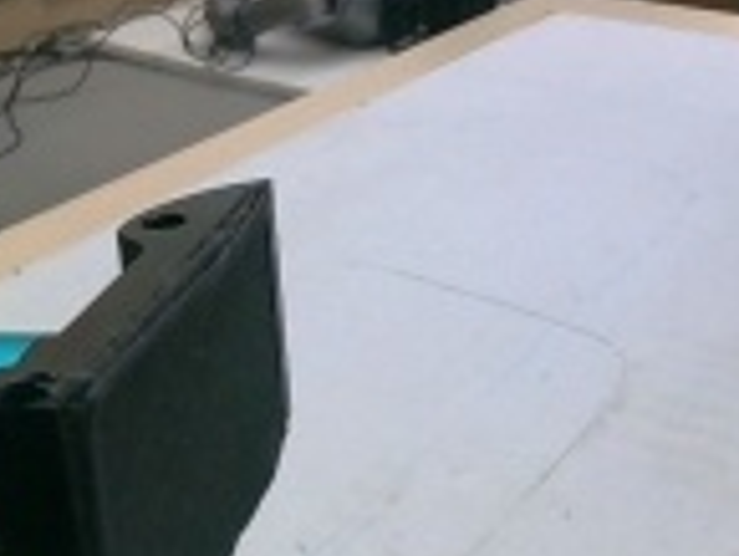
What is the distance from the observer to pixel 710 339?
0.36m

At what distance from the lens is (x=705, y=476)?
30.6 centimetres

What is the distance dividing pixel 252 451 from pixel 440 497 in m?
0.22

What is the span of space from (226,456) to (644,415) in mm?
261

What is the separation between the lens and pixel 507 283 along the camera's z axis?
0.41m

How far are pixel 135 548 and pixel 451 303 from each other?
32.9 cm

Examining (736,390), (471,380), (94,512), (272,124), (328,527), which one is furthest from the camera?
(272,124)

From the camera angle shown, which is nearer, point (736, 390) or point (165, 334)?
point (165, 334)

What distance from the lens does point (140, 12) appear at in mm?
2947

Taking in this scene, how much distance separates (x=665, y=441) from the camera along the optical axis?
32.1 centimetres

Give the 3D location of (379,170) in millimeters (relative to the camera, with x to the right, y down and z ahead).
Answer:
(6, -49, 508)

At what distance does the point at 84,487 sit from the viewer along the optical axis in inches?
2.80

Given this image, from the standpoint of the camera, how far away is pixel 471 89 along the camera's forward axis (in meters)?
0.59

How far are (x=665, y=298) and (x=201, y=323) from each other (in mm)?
326

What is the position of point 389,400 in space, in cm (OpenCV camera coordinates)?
(0.8, 3.8, 35.5)

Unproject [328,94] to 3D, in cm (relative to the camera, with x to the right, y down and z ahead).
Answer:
(-2.2, -10.9, 66.1)

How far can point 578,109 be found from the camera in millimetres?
556

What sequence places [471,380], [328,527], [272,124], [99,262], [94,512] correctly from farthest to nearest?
[272,124] → [99,262] → [471,380] → [328,527] → [94,512]

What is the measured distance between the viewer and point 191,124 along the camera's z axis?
7.578ft

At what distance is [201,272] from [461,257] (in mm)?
347

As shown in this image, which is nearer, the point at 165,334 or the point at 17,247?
the point at 165,334

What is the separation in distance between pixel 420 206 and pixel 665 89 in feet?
0.59

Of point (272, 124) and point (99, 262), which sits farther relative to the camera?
point (272, 124)
